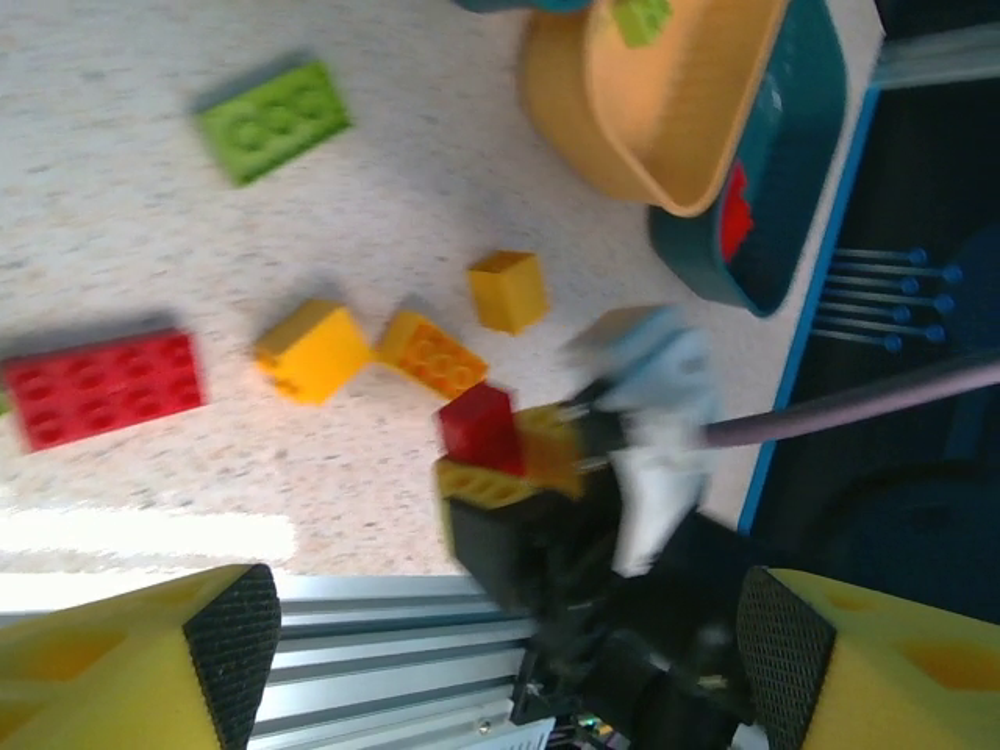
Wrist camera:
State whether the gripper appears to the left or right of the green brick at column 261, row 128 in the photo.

right

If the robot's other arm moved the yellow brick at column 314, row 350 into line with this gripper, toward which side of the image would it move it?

right

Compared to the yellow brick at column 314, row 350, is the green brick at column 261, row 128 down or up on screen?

up

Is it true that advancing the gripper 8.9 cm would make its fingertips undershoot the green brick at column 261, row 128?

yes

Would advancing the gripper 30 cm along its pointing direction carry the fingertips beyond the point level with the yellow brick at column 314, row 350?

yes

